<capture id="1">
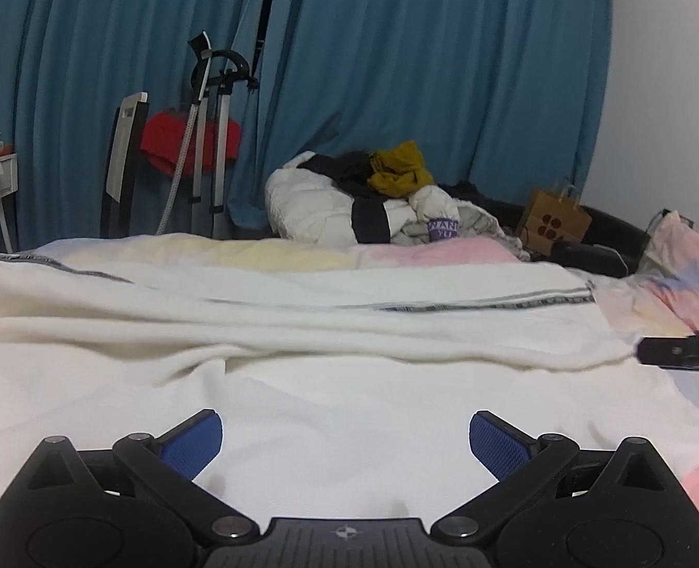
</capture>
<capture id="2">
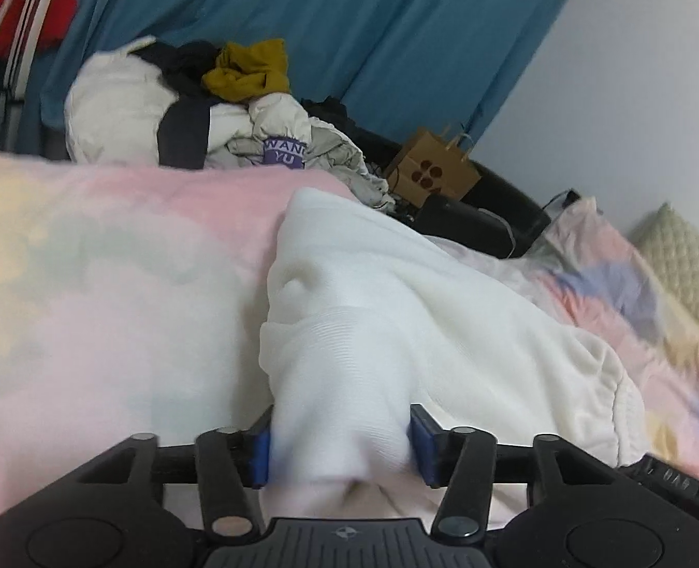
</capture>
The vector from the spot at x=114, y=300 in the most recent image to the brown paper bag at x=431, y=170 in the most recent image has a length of 1.3 m.
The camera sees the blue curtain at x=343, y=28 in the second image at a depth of 1.1 m.
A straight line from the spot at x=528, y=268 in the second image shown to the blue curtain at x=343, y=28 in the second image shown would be 1.0 m long.
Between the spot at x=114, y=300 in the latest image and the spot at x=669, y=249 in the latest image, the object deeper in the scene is the spot at x=669, y=249 in the latest image.
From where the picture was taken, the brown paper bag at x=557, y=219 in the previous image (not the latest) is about 1.5 m away.
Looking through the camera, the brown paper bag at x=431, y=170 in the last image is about 1.3 m away.
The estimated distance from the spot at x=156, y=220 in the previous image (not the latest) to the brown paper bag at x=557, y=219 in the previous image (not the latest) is 1.7 m.
